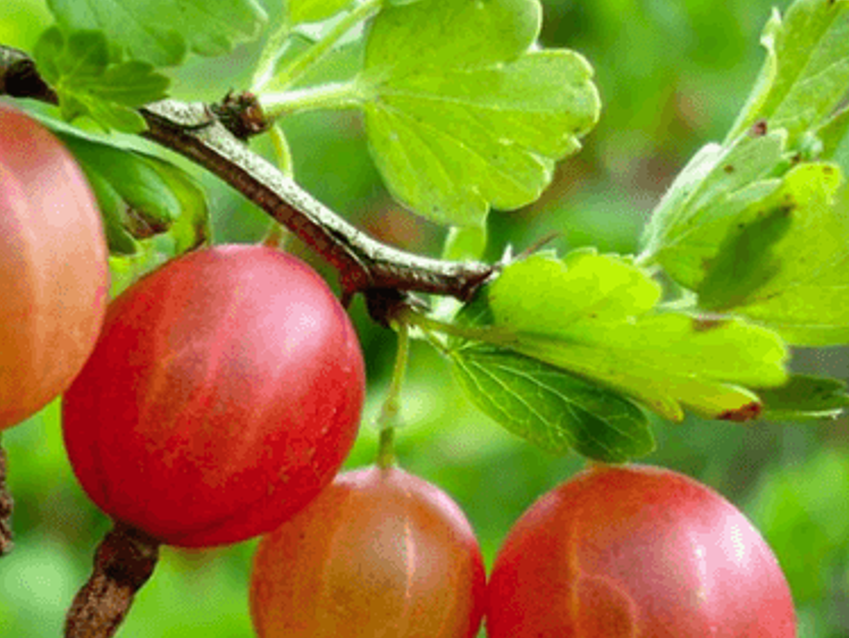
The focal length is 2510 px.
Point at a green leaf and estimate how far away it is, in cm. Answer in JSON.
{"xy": [632, 334], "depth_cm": 16.5}
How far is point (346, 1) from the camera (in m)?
0.179
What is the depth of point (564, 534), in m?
0.174
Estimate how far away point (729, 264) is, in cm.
16.6
